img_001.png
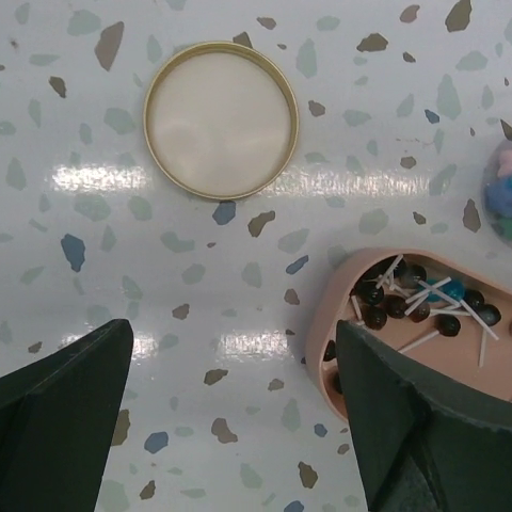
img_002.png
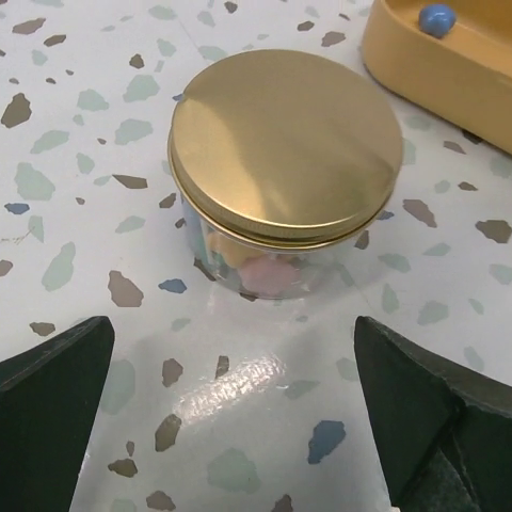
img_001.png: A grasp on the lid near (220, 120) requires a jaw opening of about 0.088 metres.
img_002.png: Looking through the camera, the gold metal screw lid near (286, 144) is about 0.138 metres away.
